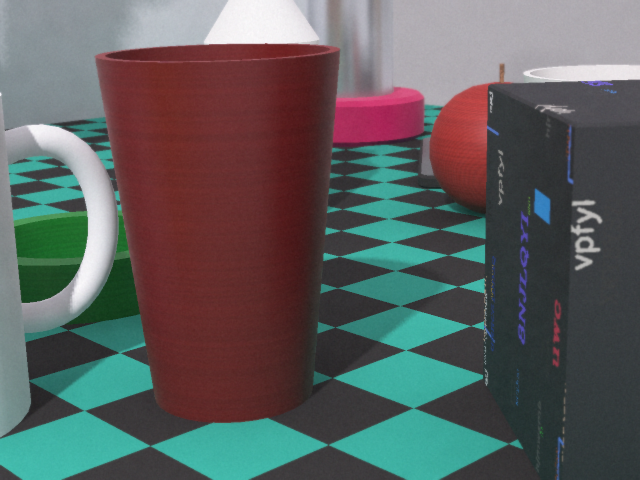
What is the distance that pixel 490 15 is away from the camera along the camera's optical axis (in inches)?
149.04

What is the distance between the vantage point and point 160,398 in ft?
1.077

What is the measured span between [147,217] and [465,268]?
0.683 feet

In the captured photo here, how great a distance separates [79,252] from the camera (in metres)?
0.492

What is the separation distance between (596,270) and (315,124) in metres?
0.096

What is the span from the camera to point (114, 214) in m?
0.351

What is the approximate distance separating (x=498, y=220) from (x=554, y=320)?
6.2 centimetres

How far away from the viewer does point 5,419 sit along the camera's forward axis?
0.313m

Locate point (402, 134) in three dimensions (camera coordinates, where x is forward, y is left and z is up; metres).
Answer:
(0.819, -0.064, 0.082)

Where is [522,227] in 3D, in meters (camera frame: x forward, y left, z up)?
(0.286, -0.055, 0.003)

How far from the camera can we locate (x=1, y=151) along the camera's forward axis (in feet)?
1.011

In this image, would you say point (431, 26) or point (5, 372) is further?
point (431, 26)

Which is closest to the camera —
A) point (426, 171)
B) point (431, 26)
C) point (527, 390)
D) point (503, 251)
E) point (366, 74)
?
point (527, 390)

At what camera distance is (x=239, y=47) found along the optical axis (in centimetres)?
34.8

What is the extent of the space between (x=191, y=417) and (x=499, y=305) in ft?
0.325

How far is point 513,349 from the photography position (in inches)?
11.86

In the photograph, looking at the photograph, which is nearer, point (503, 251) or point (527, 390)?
point (527, 390)
